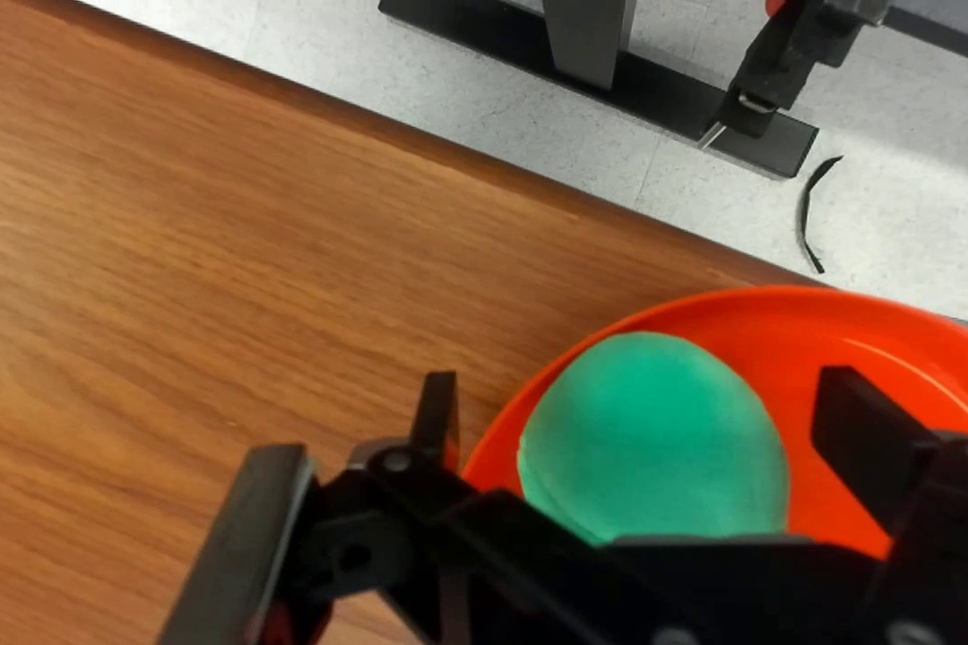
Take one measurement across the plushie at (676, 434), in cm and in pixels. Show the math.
Real span ≈ 6.4 cm
Edges: (519, 442), (776, 430)
Span in pixels = √((776 − 519)² + (442 − 430)²) = 257 px
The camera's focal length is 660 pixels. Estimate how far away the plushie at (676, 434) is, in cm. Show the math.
Distance = focal length × real span / span in pixels = 660 × 6.4 / 257 = 16.4 cm
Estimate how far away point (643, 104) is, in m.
0.867
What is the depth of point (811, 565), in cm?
9.1
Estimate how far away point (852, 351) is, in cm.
19.1
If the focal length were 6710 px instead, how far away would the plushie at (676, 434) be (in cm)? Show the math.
Distance = focal length × real span / span in pixels = 6710 × 6.4 / 257 = 167.1 cm
